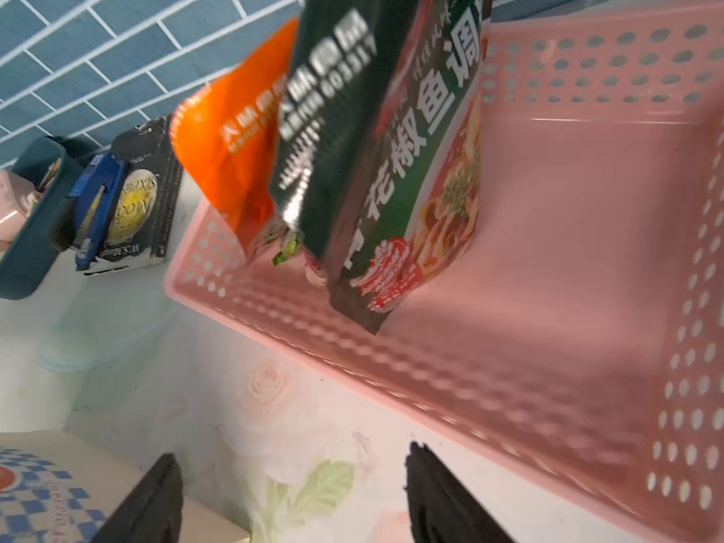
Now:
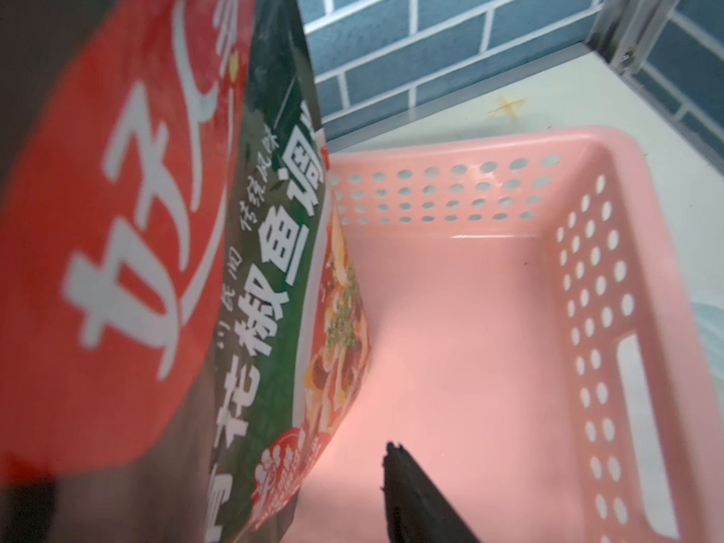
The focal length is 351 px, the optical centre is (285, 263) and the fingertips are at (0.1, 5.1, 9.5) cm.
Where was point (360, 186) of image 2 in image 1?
[516, 57]
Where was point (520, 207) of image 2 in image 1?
[687, 87]
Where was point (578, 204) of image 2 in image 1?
out of view
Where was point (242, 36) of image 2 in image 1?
out of view
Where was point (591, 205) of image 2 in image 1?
out of view
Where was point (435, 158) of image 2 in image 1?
[603, 24]
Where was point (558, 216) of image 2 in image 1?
out of view
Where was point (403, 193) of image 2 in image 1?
[558, 67]
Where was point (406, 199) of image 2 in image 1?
[561, 74]
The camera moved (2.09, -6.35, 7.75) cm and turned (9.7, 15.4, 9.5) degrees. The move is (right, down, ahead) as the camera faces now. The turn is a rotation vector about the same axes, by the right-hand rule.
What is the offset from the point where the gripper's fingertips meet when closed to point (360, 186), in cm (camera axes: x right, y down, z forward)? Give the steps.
In image 1: (516, 57)
Lens distortion: small, but non-square pixels can throw off triangulation
Estimated depth ≈ 22.9 cm
Right of the camera ≈ 4.9 cm
Down from the camera ≈ -4.7 cm
Offset = (right, down, depth) - fingertips = (4.9, -4.7, 22.9) - (0.1, 5.1, 9.5) = (4.8, -9.8, 13.4) cm
Between the fingers? no
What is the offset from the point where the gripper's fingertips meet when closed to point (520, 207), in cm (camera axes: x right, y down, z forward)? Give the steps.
In image 1: (687, 87)
Lens distortion: small, but non-square pixels can throw off triangulation
Estimated depth ≈ 21.8 cm
Right of the camera ≈ 14.6 cm
Down from the camera ≈ -3.3 cm
Offset = (right, down, depth) - fingertips = (14.6, -3.3, 21.8) - (0.1, 5.1, 9.5) = (14.5, -8.4, 12.3) cm
Between the fingers? no
